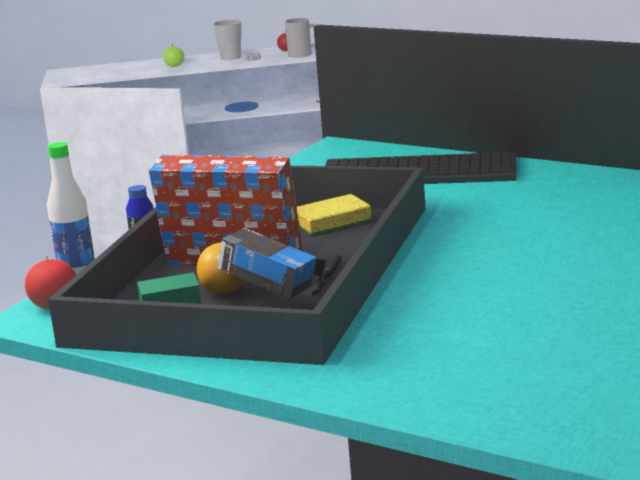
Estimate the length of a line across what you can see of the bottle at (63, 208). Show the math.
Real span ≈ 5.9 cm
Opposite edges: (48, 211), (86, 205)
Span in pixels = √((86 - 48)² + (211 - 205)²) = 38 px
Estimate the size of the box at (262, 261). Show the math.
Real span ≈ 14.0 cm
Opposite edges: (221, 244), (311, 281)
Span in pixels = √((311 - 221)² + (281 - 244)²) = 97 px
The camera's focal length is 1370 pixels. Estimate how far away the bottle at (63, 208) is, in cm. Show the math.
Depth = focal length · real span / span in pixels = 1370 · 5.9 / 38 = 212.7 cm
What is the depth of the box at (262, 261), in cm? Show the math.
Depth = focal length · real span / span in pixels = 1370 · 14.0 / 97 = 197.7 cm
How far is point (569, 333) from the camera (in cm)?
185.3
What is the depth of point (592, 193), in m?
2.359
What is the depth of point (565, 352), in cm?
180.1
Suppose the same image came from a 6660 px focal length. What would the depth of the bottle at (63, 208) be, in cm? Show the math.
Depth = focal length · real span / span in pixels = 6660 · 5.9 / 38 = 1034.1 cm
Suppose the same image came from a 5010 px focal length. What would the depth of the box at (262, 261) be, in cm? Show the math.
Depth = focal length · real span / span in pixels = 5010 · 14.0 / 97 = 723.1 cm
